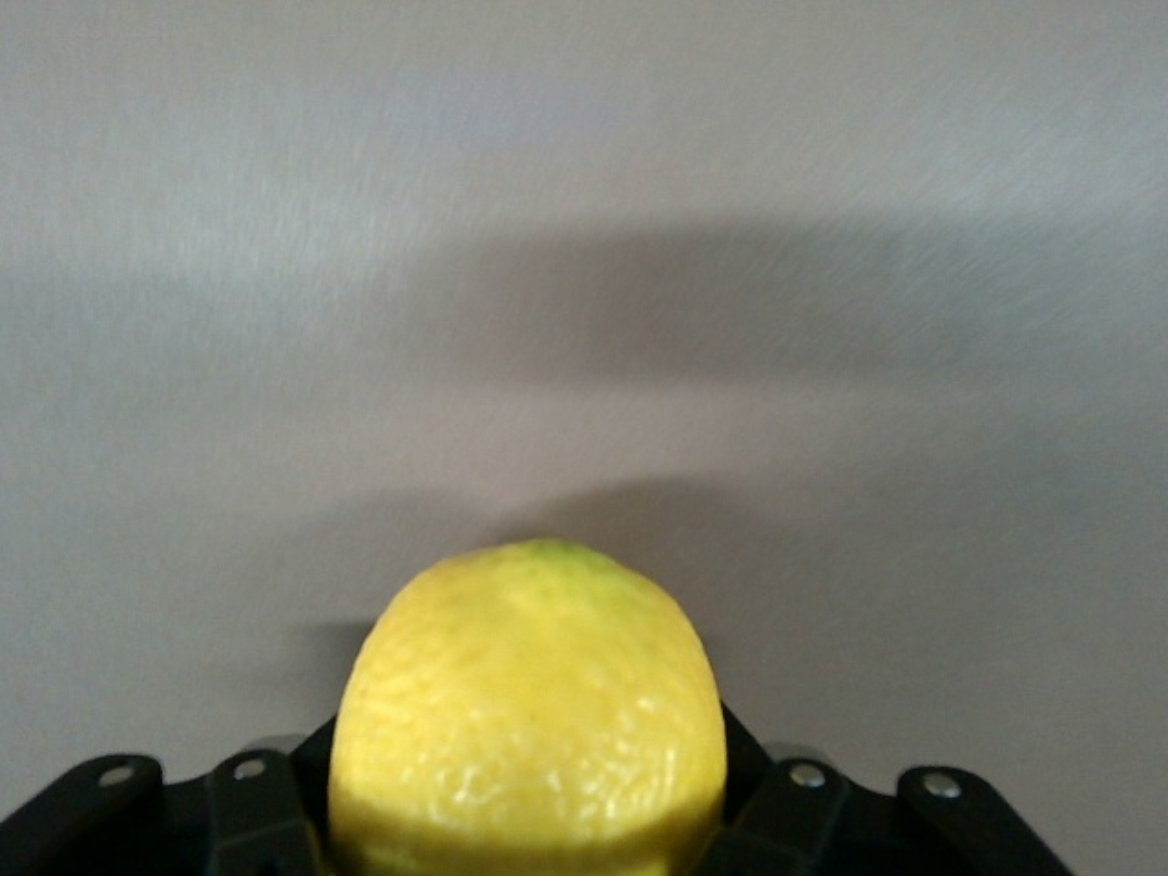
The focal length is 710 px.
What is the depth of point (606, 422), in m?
0.149
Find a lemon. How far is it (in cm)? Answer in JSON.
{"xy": [530, 719], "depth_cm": 10.2}
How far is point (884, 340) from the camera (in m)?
0.146
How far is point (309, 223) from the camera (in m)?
0.138
